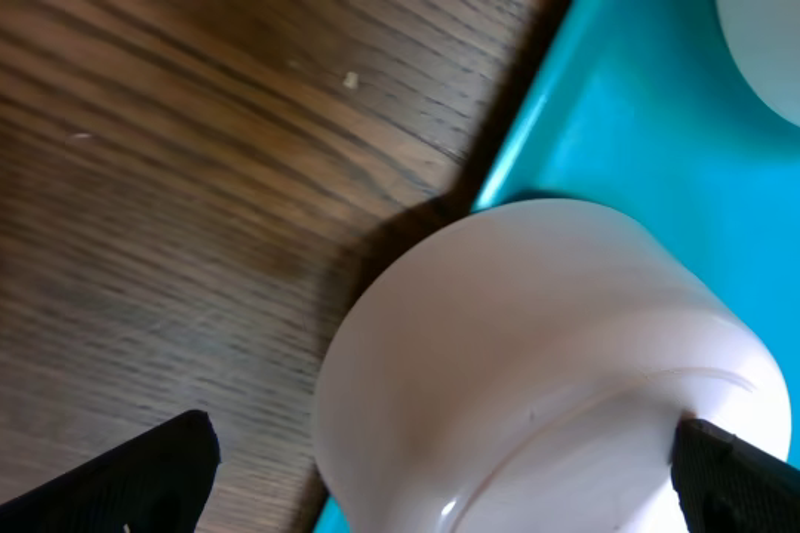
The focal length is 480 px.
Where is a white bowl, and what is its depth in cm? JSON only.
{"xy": [535, 342], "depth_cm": 8.1}
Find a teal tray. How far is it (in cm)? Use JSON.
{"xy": [646, 135], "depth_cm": 13.0}
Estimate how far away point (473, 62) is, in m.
0.119
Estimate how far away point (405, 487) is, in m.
0.081
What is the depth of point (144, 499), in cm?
7.4
